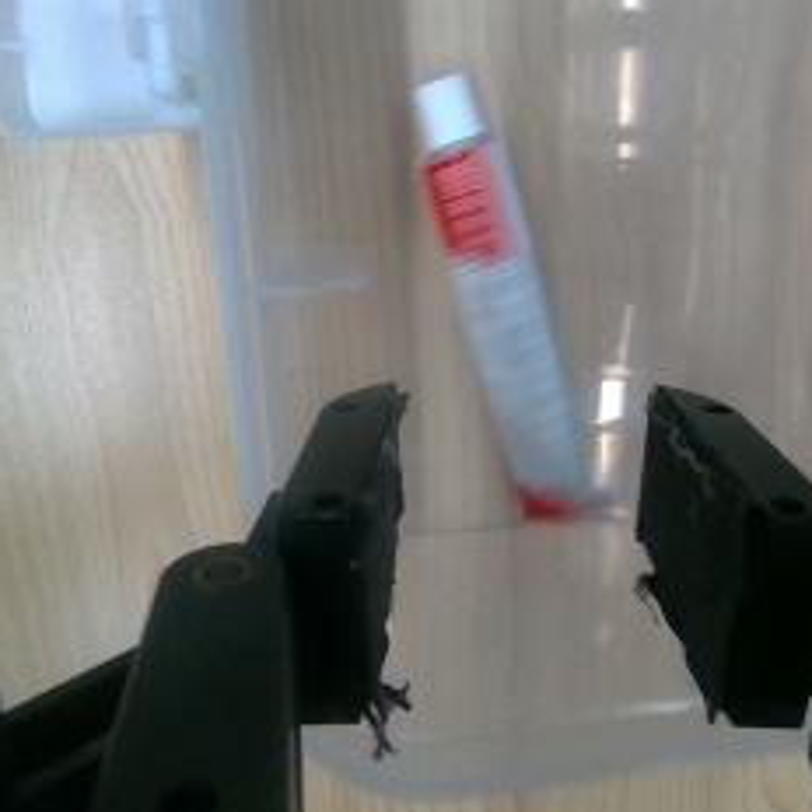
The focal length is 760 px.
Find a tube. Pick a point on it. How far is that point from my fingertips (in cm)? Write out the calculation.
Where the fingertips would meet: at (507, 460), depth ≈ 11.2 cm
Tube: at (502, 295), depth ≈ 21.0 cm
Ahead = object depth - fingertip depth = 21.0 - 11.2 = 9.8 cm
Right of the fingertips ≈ 0.6 cm
Down from the fingertips ≈ -4.0 cm
Total distance = √(ahead² + right² + down²) = √(9.8² + 0.6² + (-4.0)²) = 10.6 cm
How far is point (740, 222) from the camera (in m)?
0.230
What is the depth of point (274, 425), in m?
0.228
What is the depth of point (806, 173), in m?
0.228
